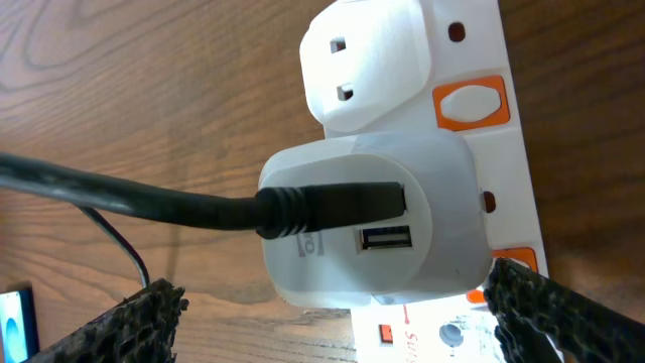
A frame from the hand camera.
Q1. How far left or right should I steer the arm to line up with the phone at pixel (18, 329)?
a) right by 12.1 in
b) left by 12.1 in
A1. b

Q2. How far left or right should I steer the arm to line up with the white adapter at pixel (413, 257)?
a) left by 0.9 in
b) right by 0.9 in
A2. b

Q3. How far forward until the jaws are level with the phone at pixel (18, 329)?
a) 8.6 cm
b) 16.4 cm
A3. b

